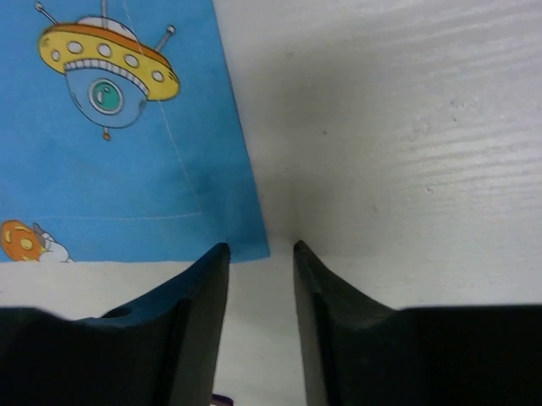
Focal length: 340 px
the placemat at pixel (127, 168) z-depth: 14 cm
range to the point at (272, 51): 11 cm
more distant of the point at (190, 247) / the point at (94, 276): The point at (94, 276)
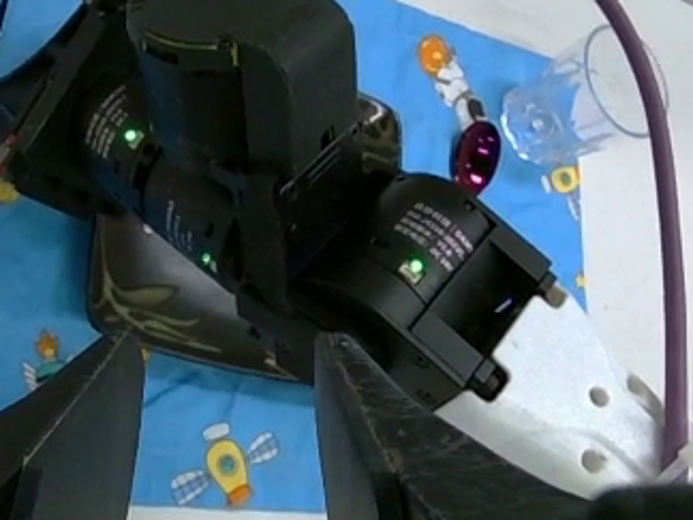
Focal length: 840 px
the point at (614, 313) z-depth: 67 cm
range to the point at (488, 339): 29 cm
more distant of the point at (142, 313) / the point at (180, 112): The point at (142, 313)
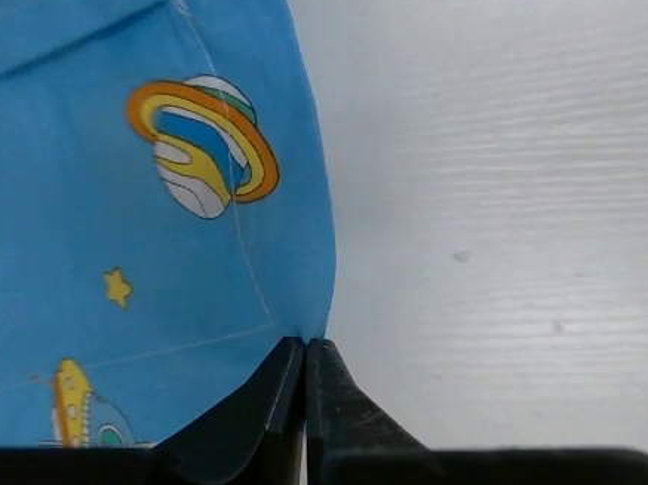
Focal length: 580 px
the blue space-print mat at pixel (71, 189) z-depth: 18 cm
range to the point at (37, 27): 16 cm
